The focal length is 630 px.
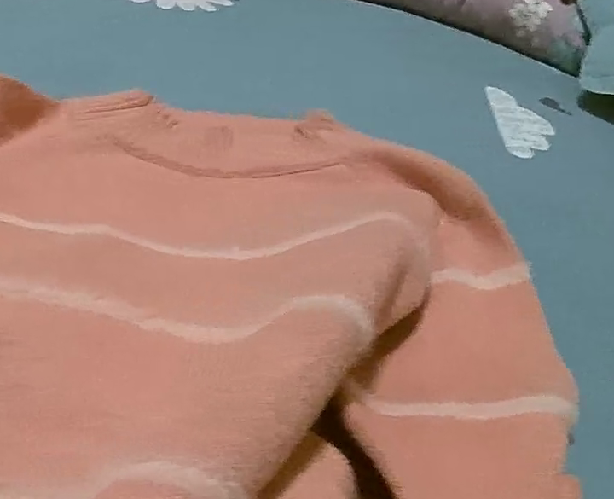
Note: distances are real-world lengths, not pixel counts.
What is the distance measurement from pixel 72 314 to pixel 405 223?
0.17 m

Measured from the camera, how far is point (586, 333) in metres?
0.38

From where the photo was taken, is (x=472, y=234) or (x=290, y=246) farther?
(x=472, y=234)

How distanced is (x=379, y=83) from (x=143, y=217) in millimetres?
314

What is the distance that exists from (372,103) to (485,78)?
20.0 cm

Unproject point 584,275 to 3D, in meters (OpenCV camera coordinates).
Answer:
(0.201, 0.010, 0.427)

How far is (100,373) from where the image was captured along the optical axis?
20.9 centimetres

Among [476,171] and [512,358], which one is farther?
[476,171]

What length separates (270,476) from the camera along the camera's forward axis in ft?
0.59

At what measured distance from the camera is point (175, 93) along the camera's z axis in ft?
1.57

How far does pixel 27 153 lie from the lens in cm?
37.3

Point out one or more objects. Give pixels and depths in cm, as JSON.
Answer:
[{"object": "bed", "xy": [311, 43], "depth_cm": 61.9}]

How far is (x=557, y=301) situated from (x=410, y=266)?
0.15 meters

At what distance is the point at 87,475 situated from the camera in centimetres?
17.2

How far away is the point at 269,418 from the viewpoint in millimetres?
185

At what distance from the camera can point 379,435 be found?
0.24 m

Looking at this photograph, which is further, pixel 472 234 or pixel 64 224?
pixel 472 234

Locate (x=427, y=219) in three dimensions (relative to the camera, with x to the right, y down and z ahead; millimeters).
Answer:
(69, -18, 361)
